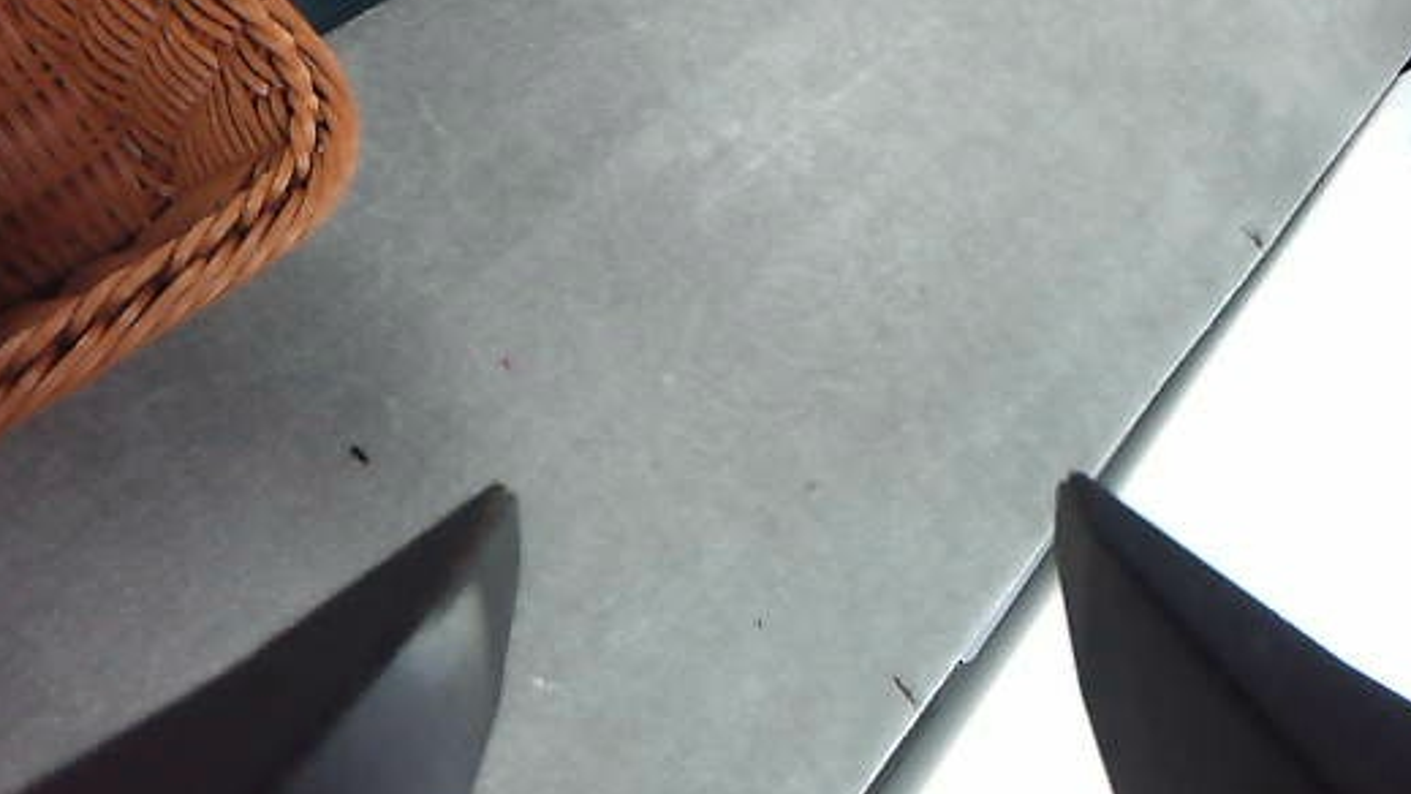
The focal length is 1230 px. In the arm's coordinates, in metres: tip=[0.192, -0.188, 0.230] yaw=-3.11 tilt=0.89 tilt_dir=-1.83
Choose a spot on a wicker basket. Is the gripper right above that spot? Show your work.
Wicker basket: pixel (129, 121)
Going straight down, the gripper lands at: (511, 727)
Gap right in the picture ≈ -0.109 m
Gap up in the picture ≈ 0.133 m
Picture right, in the arm's axes = (cos(yaw), sin(yaw)) = (cos(-3.11), sin(-3.11)) = (-1.000, -0.032)
Picture up, in the arm's axes = (-sin(yaw), cos(yaw)) = (0.032, -1.000)
Move = gap right × picture right + gap up × picture up = -0.109 × (-1.000, -0.032) + 0.133 × (0.032, -1.000) = (0.113, -0.130) m
Goal = tip + move = (0.192, -0.188) + (0.113, -0.130) = (0.305, -0.318) m
Length of the move = √(0.113² + (-0.130)²) = 0.172 m
Lined up (within 0.02 m)? 0.172 ≥ 0.02, so no
